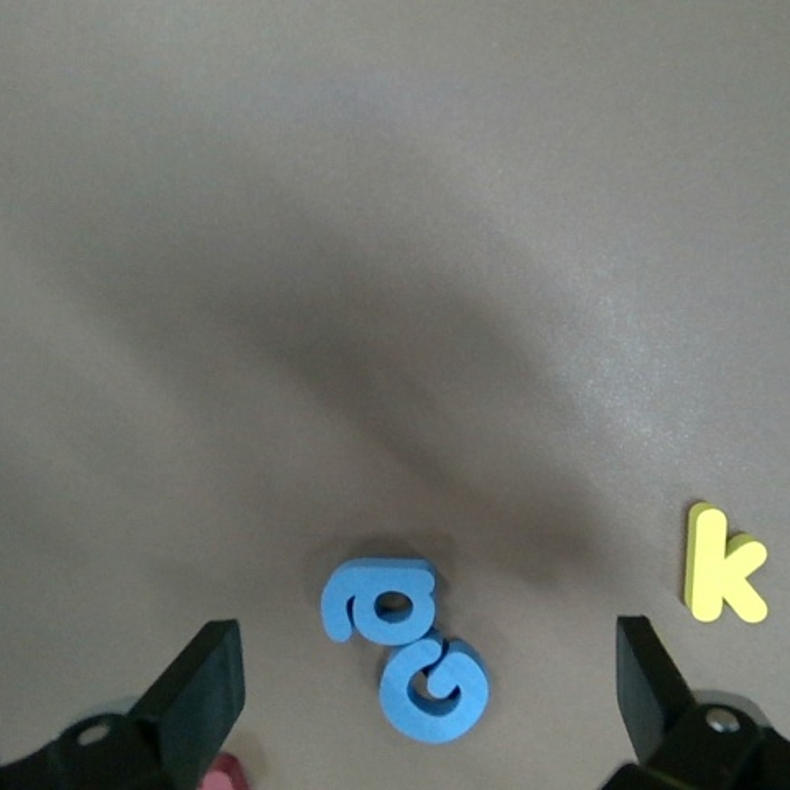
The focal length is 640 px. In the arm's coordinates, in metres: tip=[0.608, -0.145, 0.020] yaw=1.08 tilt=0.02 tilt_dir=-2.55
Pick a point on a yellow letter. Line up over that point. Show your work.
Yellow letter: pixel (720, 568)
Spot straight below the gripper: (435, 599)
Offset right in the image ≈ 0.082 m
Offset up in the image ≈ 0.008 m
Image right, in the arm's axes = (cos(yaw), sin(yaw)) = (cos(1.08), sin(1.08)) = (0.471, 0.882)
Image up, in the arm's axes = (-sin(yaw), cos(yaw)) = (-0.882, 0.471)
Move = offset right * image right + offset up * image up = 0.082 * (0.471, 0.882) + 0.008 * (-0.882, 0.471) = (0.032, 0.076) m
New position = tip + move = (0.608, -0.145) + (0.032, 0.076) = (0.640, -0.069) m
Distance to move = sqrt(0.032^2 + 0.076^2) = 0.082 m
Lined up before the move (within 0.02 m)? 0.082 >= 0.02, so no
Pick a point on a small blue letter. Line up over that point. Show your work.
Small blue letter: pixel (354, 591)
Spot straight below the gripper: (435, 599)
Offset right in the image ≈ -0.023 m
Offset up in the image ≈ 0.003 m
Image right, in the arm's axes = (cos(yaw), sin(yaw)) = (cos(1.08), sin(1.08)) = (0.471, 0.882)
Image up, in the arm's axes = (-sin(yaw), cos(yaw)) = (-0.882, 0.471)
Move = offset right * image right + offset up * image up = -0.023 * (0.471, 0.882) + 0.003 * (-0.882, 0.471) = (-0.013, -0.019) m
New position = tip + move = (0.608, -0.145) + (-0.013, -0.019) = (0.595, -0.164) m
Distance to move = sqrt((-0.013)^2 + (-0.019)^2) = 0.023 m
Lined up before the move (within 0.02 m)? 0.023 >= 0.02, so no
